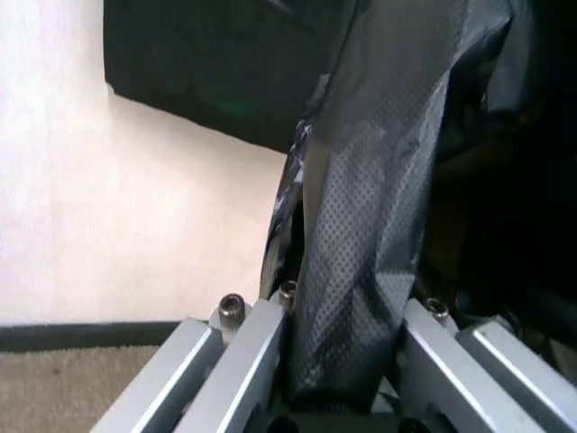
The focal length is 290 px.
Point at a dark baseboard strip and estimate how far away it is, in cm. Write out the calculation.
Location: (34, 337)
Endpoints: (89, 324), (90, 347)
Apparent size = sqrt((90 - 89)^2 + (347 - 324)^2) = 23 px
Physical size: about 3.8 cm
Depth = focal length * physical size / apparent size = 290 * 3.8 / 23 = 47.9 cm
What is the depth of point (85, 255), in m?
0.43
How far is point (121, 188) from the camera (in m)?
0.39
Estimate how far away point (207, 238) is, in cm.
48.2
